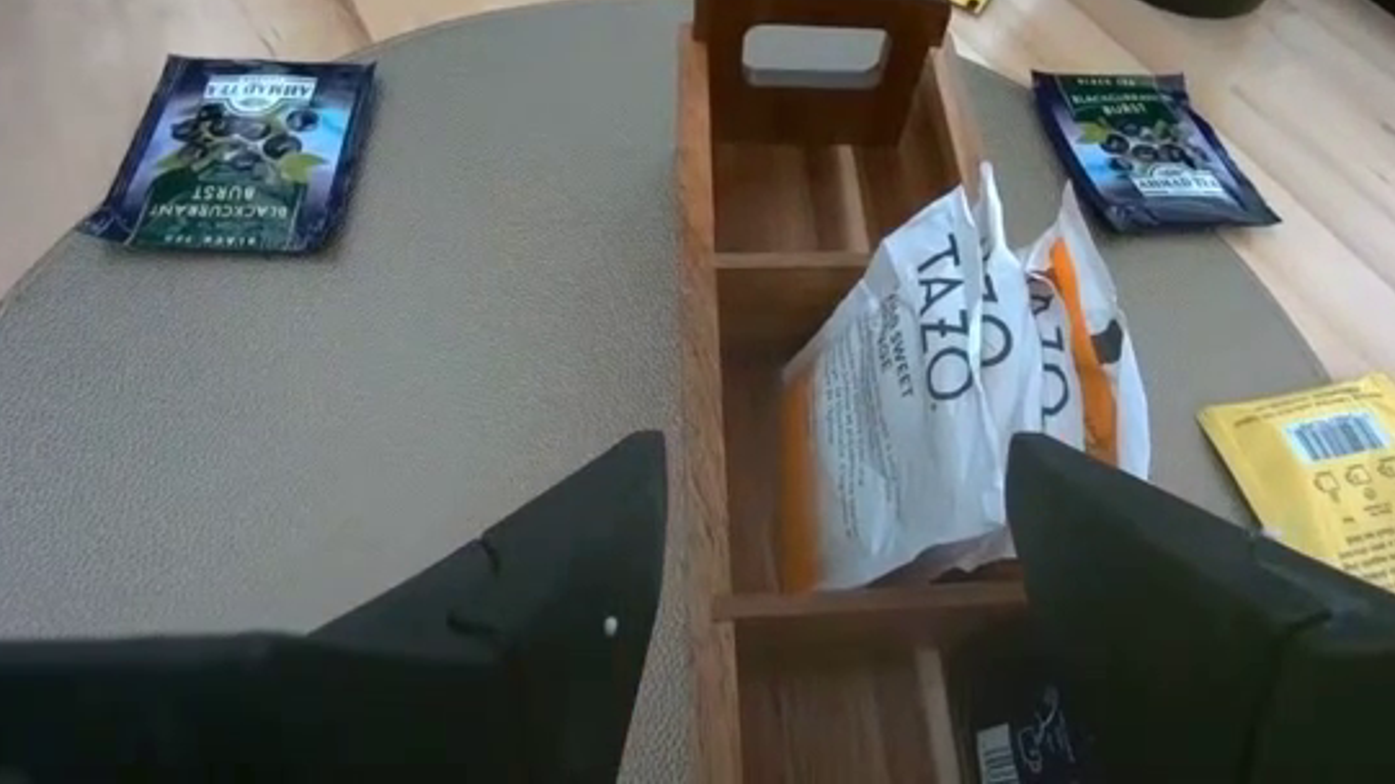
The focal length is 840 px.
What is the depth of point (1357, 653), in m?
0.055
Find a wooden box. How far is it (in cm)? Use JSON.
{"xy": [818, 153], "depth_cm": 26.6}
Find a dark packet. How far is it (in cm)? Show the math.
Location: (241, 163)
Edge pixels: (130, 151), (356, 159)
Span in the image = sqrt((356 - 130)^2 + (159 - 151)^2) = 226 px
Physical span ≈ 6.5 cm
Distance from the camera = focal length * physical span / span in the image = 840 * 6.5 / 226 = 24.2 cm
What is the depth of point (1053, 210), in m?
0.277
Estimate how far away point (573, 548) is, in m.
0.071
